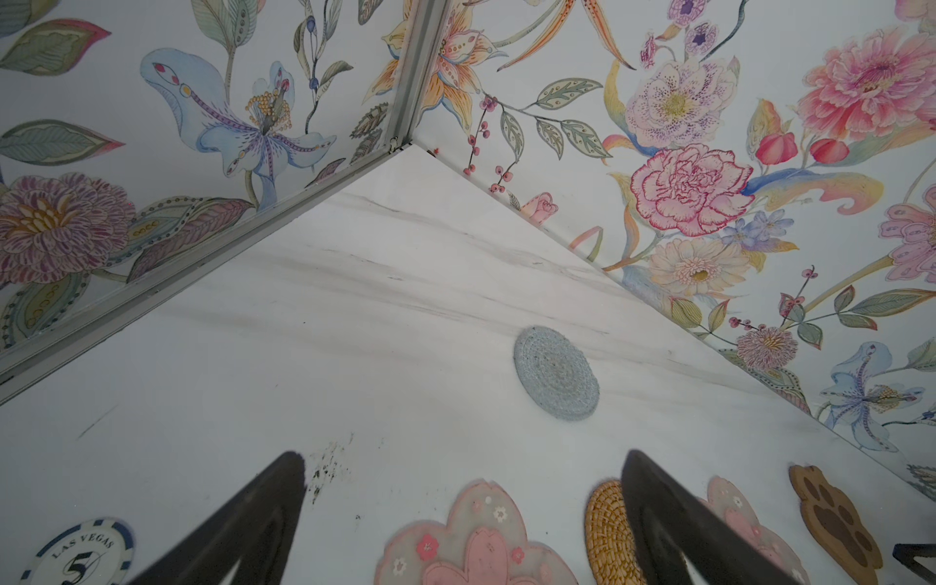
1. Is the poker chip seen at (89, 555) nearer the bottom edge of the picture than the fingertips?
Yes
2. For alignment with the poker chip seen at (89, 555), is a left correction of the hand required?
Yes
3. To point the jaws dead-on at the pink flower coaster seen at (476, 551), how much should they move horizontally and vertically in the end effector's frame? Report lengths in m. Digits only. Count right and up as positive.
(0.011, -0.185)
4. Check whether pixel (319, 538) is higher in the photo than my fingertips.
No
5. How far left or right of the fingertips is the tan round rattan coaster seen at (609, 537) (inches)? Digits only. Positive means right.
5.1
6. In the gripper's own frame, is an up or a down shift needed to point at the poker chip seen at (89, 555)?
down
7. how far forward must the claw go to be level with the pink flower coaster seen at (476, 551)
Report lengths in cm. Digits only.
7.2
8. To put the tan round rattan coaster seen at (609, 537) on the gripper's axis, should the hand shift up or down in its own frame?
down
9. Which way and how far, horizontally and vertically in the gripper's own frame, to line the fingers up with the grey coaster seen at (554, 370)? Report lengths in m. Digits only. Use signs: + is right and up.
(0.108, -0.164)
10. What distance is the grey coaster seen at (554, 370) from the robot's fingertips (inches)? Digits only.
12.0
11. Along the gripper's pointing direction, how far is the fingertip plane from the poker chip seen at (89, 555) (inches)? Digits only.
1.3
